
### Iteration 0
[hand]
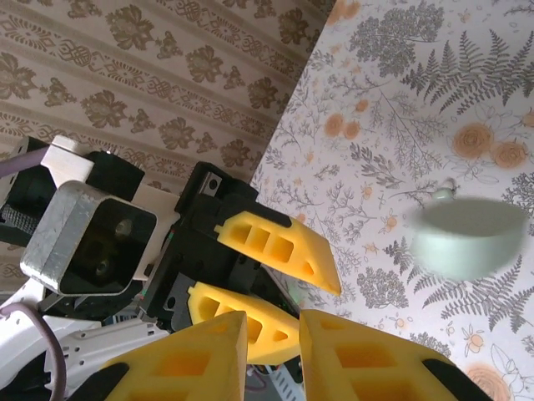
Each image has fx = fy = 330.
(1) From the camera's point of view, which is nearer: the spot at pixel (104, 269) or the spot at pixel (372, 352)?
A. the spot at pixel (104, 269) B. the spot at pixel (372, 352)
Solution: B.
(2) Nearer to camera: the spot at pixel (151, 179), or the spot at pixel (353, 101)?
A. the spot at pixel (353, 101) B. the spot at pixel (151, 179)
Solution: A.

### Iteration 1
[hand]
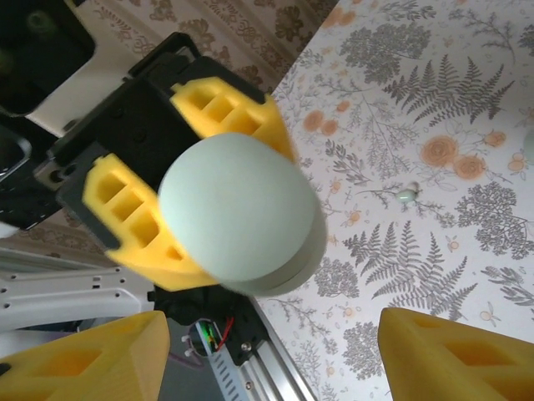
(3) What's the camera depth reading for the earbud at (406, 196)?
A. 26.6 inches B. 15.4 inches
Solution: B.
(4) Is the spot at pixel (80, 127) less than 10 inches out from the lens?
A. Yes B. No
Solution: A.
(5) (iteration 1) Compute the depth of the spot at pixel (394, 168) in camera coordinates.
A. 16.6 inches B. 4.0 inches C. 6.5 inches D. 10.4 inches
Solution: A.
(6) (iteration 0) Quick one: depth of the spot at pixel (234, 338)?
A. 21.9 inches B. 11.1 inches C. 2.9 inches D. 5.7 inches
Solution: C.

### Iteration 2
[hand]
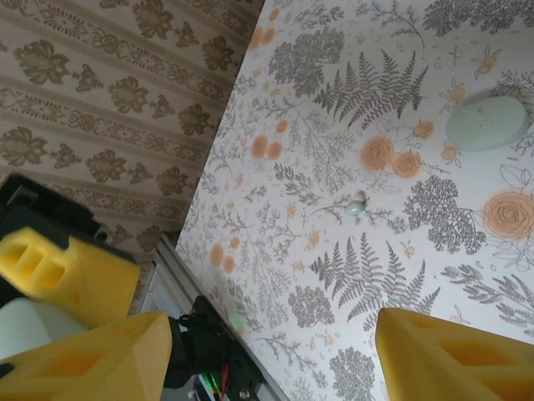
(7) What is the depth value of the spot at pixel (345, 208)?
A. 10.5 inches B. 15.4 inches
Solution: B.
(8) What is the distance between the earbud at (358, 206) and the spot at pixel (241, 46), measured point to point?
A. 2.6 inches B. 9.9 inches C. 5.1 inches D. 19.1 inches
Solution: D.
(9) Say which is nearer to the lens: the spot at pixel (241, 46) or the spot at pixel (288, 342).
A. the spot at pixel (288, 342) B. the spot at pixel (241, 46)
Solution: A.
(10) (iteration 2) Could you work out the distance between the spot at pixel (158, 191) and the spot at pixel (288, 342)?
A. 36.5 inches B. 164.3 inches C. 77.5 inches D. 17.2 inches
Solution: D.

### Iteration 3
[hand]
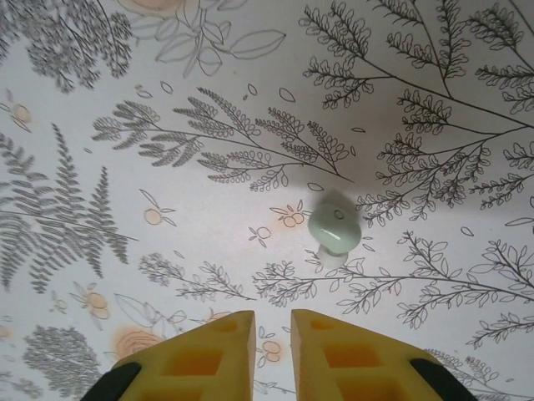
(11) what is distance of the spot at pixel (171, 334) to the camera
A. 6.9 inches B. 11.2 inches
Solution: A.
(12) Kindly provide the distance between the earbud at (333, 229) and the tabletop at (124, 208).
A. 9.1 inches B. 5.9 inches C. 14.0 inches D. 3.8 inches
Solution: D.
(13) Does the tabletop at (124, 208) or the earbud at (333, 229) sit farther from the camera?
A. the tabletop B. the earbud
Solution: A.
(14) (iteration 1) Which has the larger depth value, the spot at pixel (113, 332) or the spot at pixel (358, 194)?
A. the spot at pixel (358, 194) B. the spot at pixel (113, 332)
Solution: A.
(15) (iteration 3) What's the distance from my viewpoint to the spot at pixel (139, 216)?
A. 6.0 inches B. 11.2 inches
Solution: A.

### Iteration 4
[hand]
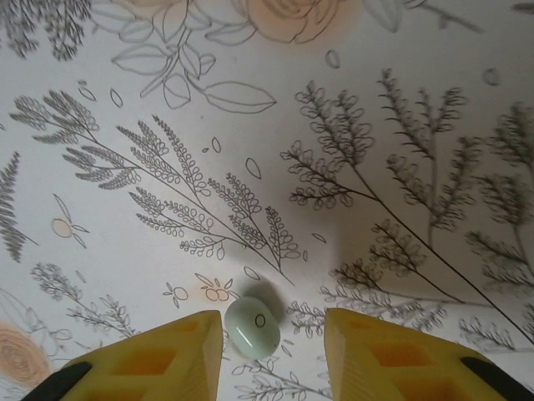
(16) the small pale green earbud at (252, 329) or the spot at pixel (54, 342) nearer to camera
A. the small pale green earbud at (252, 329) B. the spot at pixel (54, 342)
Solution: A.
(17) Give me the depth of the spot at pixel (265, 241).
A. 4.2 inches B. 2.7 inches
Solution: A.

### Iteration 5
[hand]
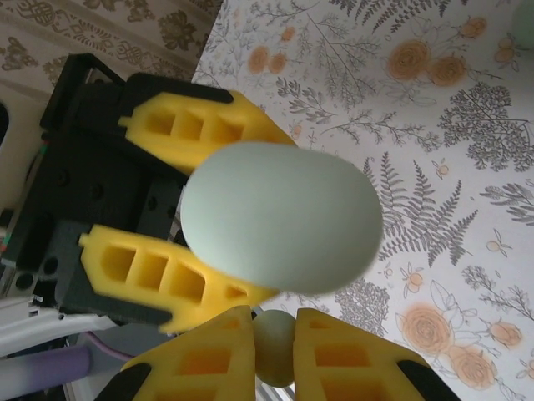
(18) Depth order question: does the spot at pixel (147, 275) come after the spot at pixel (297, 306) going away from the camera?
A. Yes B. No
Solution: B.
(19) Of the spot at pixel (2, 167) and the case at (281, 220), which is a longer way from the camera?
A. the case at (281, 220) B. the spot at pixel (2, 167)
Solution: B.
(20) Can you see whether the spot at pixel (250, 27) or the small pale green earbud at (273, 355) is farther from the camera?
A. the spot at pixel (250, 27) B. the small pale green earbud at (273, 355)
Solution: A.
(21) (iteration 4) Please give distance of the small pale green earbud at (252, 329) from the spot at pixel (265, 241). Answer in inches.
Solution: 1.1 inches
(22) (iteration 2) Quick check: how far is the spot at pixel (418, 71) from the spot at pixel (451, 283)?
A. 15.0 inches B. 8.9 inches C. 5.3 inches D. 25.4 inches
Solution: B.
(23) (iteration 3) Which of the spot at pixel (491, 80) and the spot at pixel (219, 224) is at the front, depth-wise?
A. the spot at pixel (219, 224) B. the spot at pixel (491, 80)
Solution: B.
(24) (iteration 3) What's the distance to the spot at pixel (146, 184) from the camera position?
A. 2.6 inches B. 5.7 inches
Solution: B.
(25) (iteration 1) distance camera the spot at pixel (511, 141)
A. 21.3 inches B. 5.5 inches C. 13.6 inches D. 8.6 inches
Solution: C.
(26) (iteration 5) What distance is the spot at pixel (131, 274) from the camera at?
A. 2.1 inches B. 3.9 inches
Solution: B.
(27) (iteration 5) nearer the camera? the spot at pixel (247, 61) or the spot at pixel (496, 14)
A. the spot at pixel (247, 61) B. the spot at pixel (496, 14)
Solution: B.
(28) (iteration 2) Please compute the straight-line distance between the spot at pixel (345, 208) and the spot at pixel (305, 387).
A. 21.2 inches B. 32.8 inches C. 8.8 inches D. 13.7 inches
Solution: C.
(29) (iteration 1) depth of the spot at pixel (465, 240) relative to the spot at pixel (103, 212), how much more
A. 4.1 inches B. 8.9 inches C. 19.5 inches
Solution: B.
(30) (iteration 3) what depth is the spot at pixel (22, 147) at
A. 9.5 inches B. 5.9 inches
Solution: B.
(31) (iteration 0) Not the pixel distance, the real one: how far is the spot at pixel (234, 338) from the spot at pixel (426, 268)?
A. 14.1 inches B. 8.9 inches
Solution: A.
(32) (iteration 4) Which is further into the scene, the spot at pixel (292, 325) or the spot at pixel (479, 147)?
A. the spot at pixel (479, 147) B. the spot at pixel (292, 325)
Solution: B.
